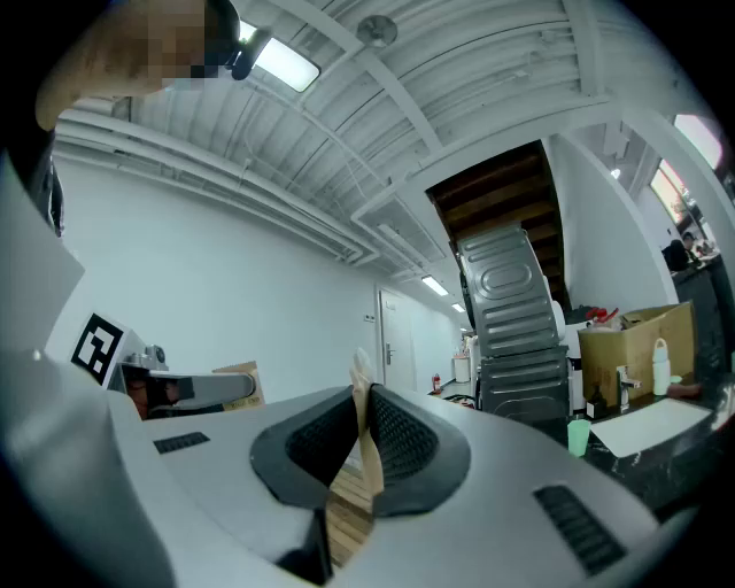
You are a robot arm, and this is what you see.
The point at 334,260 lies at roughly 2.25 m from the camera.
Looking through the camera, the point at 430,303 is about 4.08 m away.
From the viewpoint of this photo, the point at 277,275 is 1.65 m away.
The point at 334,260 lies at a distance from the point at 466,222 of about 1.66 m.
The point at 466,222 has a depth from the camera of 1.67 m.
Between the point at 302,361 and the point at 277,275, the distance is 0.91 m.
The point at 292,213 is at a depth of 1.49 m.
